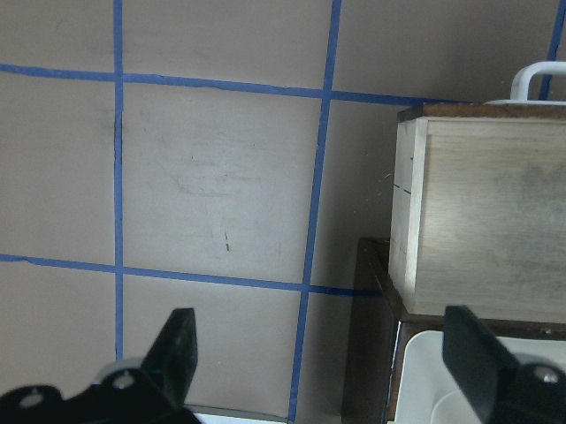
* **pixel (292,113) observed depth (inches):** 19.0
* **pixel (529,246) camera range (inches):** 14.4
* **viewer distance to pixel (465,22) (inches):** 18.1
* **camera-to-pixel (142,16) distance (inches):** 18.6
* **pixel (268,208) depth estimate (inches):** 19.7
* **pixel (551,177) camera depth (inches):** 14.1
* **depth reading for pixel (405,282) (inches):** 14.8
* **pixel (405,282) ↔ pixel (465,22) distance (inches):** 12.0
